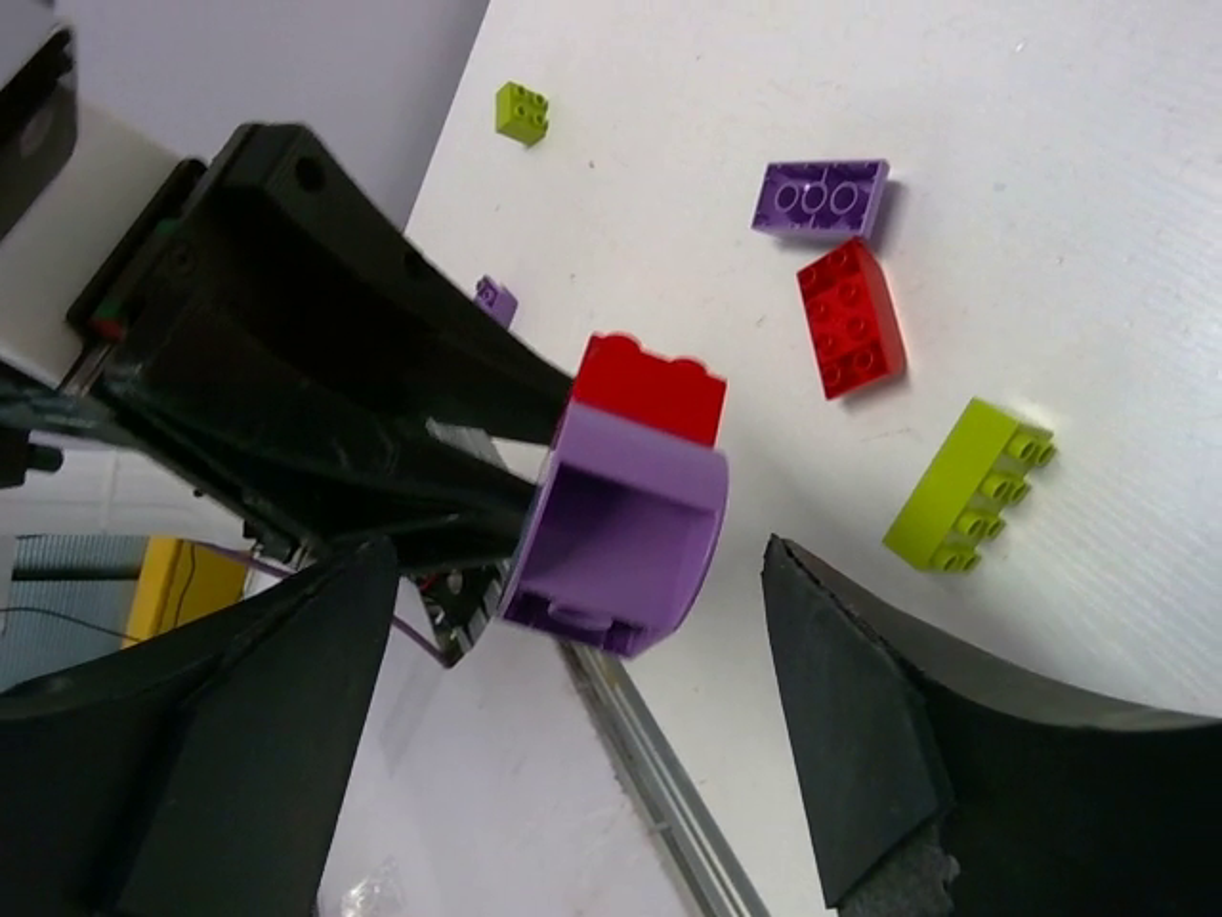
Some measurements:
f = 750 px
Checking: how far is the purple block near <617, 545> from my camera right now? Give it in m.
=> ~0.137 m
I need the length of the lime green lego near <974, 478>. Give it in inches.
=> ~2.4 in
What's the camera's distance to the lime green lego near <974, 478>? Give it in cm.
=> ~25.9 cm
